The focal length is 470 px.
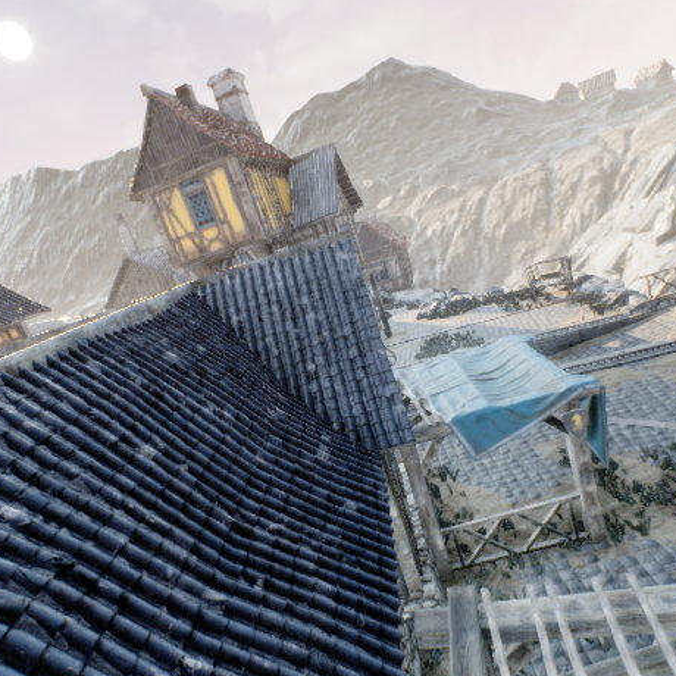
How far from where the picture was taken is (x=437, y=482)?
37.7 ft

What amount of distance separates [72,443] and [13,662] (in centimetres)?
178

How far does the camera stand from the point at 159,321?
675 centimetres

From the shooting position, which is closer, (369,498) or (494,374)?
(369,498)

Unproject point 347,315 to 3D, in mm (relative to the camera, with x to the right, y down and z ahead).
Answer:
(152, -360, 7768)

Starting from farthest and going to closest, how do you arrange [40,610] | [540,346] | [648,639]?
1. [540,346]
2. [648,639]
3. [40,610]

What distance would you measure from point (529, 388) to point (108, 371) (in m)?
6.55

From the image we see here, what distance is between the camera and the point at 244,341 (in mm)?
7982

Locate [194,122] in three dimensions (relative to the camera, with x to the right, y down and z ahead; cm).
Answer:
(-510, -760, 1701)

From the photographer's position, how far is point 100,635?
8.18 ft

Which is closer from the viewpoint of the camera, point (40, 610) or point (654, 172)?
point (40, 610)

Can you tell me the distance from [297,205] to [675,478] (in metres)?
17.8

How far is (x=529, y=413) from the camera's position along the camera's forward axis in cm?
753

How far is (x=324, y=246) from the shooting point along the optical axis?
8453 mm

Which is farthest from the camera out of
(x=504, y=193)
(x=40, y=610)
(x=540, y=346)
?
(x=504, y=193)

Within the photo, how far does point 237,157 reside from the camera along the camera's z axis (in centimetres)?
1745

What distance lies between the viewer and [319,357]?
7.61m

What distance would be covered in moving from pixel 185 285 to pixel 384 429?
440 centimetres

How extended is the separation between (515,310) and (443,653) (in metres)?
18.4

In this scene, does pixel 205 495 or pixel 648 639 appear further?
pixel 648 639

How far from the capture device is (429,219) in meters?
76.1

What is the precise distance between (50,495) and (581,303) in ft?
71.7

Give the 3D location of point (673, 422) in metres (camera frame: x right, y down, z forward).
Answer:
(7.70, 1.96, 10.82)
